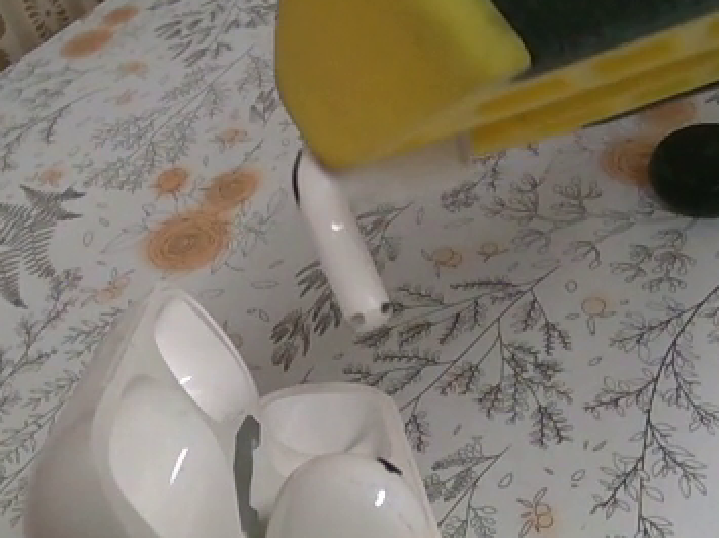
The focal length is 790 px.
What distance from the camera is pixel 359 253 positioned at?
101 mm

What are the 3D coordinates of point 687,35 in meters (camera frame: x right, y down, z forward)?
(0.029, -0.020, 0.072)

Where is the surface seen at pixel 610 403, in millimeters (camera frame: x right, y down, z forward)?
(89, 48, 278)

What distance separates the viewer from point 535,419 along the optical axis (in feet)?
0.916

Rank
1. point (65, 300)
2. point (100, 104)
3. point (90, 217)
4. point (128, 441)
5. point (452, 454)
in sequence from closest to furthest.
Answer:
point (128, 441), point (452, 454), point (65, 300), point (90, 217), point (100, 104)

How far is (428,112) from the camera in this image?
0.078 m

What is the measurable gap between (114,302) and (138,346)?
0.968ft

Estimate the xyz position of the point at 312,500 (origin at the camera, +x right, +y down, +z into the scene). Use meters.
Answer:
(-0.004, 0.020, 0.068)

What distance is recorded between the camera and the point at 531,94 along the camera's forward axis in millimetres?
80

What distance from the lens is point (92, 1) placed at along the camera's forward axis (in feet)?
2.115

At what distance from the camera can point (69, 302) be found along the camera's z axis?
14.59 inches

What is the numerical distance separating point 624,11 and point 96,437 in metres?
0.054

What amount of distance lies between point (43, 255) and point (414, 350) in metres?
0.208

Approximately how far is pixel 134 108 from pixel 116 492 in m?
0.471

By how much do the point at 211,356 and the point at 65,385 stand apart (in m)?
0.256

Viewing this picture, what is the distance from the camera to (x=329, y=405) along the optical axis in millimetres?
97

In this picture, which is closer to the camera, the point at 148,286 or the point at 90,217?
the point at 148,286

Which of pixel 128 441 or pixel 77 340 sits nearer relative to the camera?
pixel 128 441

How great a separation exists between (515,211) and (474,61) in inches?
11.77

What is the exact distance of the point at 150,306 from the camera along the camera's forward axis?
96 mm

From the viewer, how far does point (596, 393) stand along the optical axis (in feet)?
0.928

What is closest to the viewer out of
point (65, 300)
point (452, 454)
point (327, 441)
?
point (327, 441)

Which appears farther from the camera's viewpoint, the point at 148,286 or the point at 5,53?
the point at 5,53
